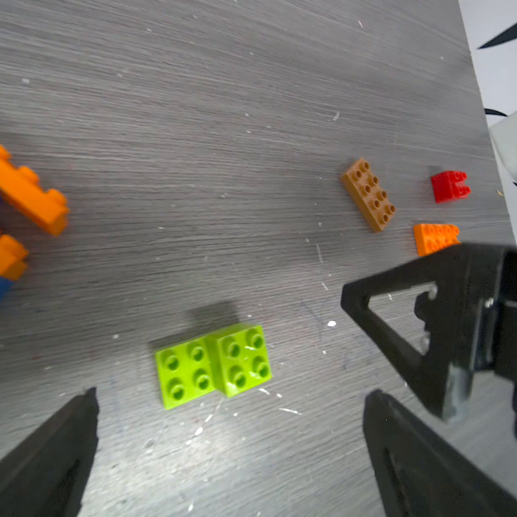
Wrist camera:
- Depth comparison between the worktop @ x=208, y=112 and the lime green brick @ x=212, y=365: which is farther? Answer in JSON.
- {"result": "worktop"}
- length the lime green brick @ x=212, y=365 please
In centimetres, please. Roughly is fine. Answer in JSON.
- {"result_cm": 7}
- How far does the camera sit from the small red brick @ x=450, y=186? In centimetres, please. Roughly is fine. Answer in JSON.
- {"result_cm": 33}
